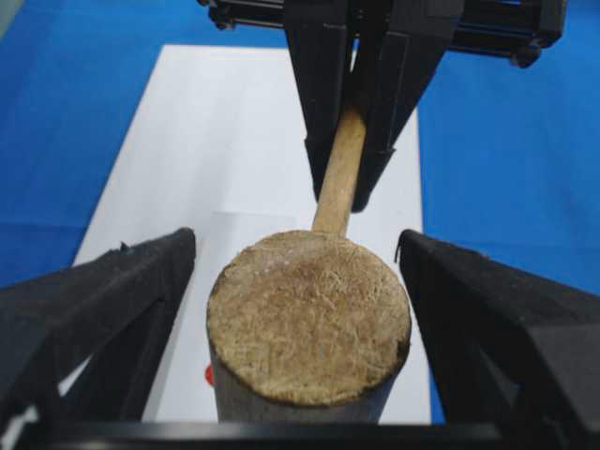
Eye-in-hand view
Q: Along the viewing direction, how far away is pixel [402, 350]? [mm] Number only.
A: 118
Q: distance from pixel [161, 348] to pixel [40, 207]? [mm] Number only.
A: 337
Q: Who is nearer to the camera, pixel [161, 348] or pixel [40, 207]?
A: pixel [161, 348]
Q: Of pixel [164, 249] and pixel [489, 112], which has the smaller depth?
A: pixel [164, 249]
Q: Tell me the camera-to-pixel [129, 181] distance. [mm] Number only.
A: 454
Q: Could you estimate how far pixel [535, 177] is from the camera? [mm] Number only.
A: 447
